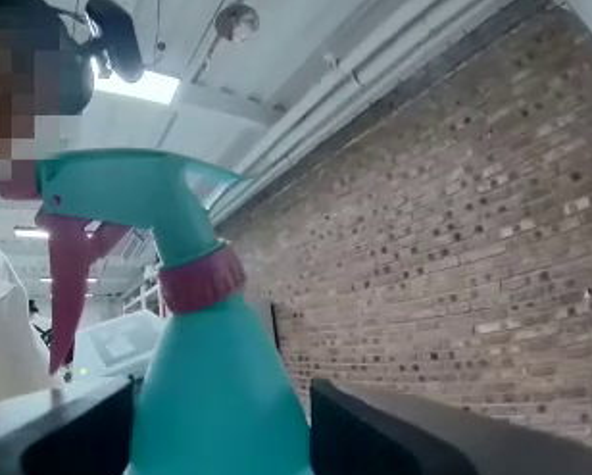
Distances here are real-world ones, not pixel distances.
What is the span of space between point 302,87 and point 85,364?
243.7 cm

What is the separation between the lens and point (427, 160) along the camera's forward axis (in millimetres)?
1698

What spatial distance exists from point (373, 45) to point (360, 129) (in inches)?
26.09

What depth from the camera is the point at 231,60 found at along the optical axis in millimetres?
1803

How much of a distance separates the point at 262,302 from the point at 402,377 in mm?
1386

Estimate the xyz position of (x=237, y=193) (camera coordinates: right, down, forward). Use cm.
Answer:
(-59.7, -46.5, 295.9)

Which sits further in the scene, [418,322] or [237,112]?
[237,112]

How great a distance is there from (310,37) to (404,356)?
2119mm

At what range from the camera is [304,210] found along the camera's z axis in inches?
96.73

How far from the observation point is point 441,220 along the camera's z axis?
1.64m

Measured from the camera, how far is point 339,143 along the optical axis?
87.05 inches

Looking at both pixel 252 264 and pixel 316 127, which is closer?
pixel 316 127

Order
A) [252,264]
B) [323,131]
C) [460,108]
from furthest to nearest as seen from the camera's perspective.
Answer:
[252,264], [323,131], [460,108]

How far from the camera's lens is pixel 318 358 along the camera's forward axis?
2230 mm

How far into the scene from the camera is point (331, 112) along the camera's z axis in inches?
76.34

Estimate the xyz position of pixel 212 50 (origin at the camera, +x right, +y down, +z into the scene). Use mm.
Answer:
(-495, -1248, 1677)

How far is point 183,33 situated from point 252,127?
3.161 feet

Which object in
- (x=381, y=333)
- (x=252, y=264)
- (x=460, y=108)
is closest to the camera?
(x=460, y=108)

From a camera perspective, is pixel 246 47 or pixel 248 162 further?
pixel 248 162

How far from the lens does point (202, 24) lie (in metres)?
1.49

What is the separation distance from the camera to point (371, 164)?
1988 mm

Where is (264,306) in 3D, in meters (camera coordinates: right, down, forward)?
(-0.278, 0.641, 2.637)

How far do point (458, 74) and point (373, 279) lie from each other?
1343 mm
